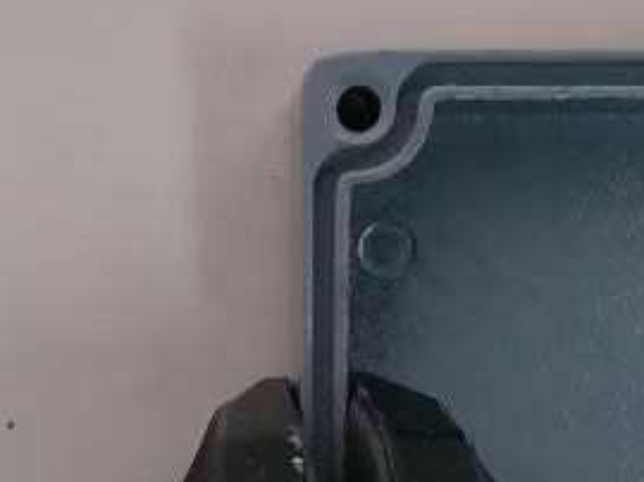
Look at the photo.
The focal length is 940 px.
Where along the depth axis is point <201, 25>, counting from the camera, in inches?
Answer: 4.1
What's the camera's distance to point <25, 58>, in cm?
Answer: 10.2
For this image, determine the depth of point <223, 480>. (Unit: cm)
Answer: 7.2
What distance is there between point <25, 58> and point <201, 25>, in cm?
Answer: 2.0
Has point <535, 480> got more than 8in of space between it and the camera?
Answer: No.
